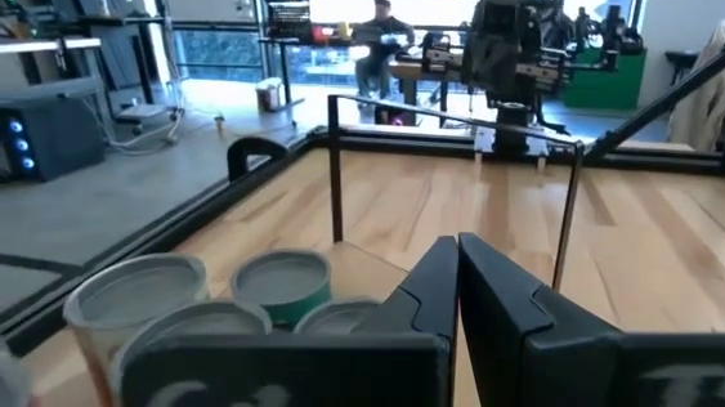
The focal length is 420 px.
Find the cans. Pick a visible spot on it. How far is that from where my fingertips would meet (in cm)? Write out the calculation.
Where the fingertips would meet: at (454, 252), depth ≈ 11.0 cm
Cans: at (278, 281), depth ≈ 28.2 cm
Ahead = object depth - fingertip depth = 28.2 - 11.0 = 17.2 cm
Right of the fingertips ≈ -10.3 cm
Down from the fingertips ≈ 5.0 cm
Distance = √(ahead² + right² + down²) = √(17.2² + (-10.3)² + 5.0²) = 20.7 cm
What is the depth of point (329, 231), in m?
0.494
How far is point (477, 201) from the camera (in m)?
0.579
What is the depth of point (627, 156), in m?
0.708
